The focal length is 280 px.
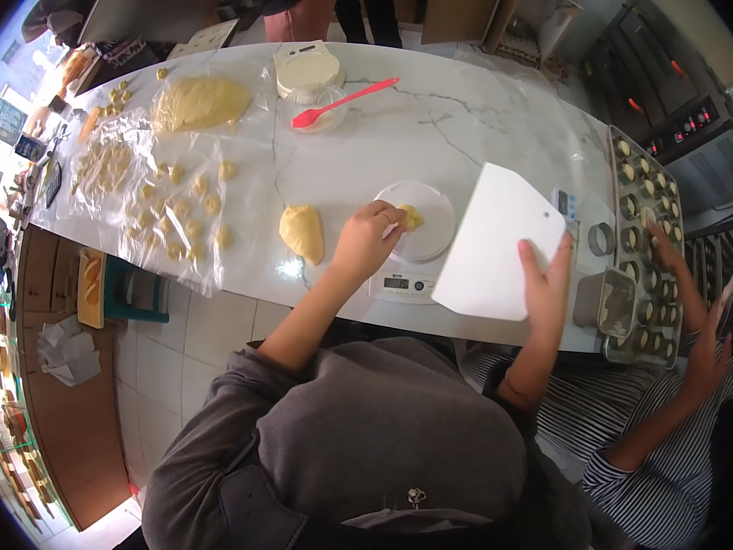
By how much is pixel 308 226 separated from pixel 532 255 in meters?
0.315

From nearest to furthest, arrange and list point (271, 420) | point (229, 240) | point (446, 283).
point (271, 420) < point (446, 283) < point (229, 240)

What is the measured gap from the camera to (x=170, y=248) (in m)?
0.415

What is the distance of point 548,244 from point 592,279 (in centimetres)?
22.8

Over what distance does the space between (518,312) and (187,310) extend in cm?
142.3

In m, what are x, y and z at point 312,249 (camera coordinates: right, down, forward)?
(-0.083, -0.039, 0.428)

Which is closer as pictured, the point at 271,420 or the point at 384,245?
the point at 271,420

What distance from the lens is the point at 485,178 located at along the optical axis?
1.018 feet

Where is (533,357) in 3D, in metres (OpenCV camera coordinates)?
(0.189, 0.095, 0.269)

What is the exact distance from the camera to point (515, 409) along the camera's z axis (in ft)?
0.900

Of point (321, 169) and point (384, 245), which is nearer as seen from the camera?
point (384, 245)

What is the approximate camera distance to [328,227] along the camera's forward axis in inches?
17.76

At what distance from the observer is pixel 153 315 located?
3.723ft

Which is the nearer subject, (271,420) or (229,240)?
(271,420)

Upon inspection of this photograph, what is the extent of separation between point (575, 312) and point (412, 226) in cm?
36.5

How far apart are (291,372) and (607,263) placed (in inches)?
25.16

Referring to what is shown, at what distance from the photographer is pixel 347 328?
44.2cm

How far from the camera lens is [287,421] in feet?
0.583

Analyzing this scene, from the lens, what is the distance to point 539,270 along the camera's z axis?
0.268 metres

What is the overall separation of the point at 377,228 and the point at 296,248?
155mm

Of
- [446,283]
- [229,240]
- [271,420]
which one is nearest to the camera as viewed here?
[271,420]

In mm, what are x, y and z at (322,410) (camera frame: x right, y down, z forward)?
(-31, 97, 185)

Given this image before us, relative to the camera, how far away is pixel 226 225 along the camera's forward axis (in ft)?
1.435
